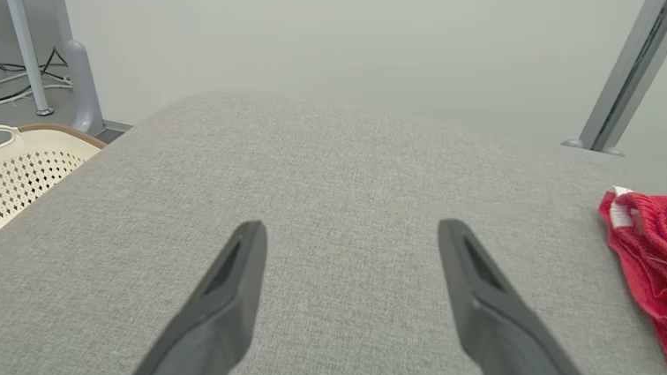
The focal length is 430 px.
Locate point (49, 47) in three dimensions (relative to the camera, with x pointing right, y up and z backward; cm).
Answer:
(-90.5, 44.9, -143.7)

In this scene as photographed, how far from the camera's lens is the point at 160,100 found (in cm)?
92.1

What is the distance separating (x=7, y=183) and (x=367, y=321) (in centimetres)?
83.0

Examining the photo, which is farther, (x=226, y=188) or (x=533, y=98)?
(x=533, y=98)

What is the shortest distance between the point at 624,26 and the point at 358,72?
0.43 metres

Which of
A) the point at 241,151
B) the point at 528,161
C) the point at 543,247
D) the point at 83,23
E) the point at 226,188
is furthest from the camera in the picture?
the point at 83,23

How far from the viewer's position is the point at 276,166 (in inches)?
13.75

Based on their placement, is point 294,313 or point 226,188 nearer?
point 294,313

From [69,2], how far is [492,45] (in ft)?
2.56

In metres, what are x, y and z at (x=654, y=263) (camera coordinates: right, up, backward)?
(0.195, -0.046, -0.245)

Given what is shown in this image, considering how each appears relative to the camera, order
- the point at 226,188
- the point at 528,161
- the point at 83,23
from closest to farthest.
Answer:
the point at 226,188 → the point at 528,161 → the point at 83,23

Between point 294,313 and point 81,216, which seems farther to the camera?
point 81,216

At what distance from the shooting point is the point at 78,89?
3.074ft

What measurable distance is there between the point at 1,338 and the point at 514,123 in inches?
29.91

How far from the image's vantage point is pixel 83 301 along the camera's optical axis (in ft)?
0.77

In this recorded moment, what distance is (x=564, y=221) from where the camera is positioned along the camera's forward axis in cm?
30.8

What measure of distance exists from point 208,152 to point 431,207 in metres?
0.19

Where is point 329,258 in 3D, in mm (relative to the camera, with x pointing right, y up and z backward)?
(-2, -43, -262)

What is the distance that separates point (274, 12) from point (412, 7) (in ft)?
0.78

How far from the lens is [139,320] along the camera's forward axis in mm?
224

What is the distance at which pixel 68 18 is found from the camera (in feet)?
2.83

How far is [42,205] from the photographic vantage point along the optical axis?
1.013 feet

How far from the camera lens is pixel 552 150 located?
0.43 m
